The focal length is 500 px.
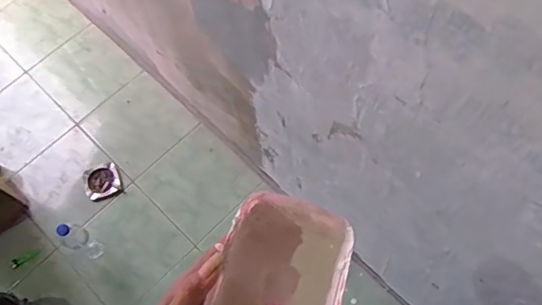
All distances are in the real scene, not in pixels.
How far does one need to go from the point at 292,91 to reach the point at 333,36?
0.879ft

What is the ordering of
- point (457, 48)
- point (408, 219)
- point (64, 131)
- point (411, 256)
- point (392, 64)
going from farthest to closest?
point (64, 131) > point (411, 256) > point (408, 219) > point (392, 64) > point (457, 48)

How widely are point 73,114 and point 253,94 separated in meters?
0.840

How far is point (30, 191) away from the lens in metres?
1.565

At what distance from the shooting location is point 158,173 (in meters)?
1.579

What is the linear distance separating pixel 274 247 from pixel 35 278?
1.196m

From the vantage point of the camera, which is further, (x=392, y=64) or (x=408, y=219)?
(x=408, y=219)

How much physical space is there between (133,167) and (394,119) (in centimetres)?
104.2

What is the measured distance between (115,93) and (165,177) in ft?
1.260

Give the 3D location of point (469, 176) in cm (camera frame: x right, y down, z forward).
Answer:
(29.2, 3.5, 72.6)

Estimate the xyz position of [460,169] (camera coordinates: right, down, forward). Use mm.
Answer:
(281, 26, 733)

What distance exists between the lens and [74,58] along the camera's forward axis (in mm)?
1790

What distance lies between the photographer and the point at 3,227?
5.025ft

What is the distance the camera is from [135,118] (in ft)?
5.497

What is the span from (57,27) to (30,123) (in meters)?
0.384

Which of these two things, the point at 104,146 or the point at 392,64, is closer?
the point at 392,64

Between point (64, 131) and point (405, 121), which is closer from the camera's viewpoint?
point (405, 121)

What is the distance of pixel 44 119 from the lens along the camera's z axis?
168.3 cm

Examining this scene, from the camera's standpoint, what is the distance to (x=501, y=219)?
0.744 metres

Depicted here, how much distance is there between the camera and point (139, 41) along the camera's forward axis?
161.0 centimetres

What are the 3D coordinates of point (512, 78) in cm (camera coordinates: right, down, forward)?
(25.9, -7.9, 53.0)

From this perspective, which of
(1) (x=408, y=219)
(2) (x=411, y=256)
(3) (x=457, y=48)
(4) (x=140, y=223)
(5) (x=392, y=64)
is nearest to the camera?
(3) (x=457, y=48)

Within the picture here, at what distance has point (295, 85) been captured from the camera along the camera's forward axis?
97.1 cm
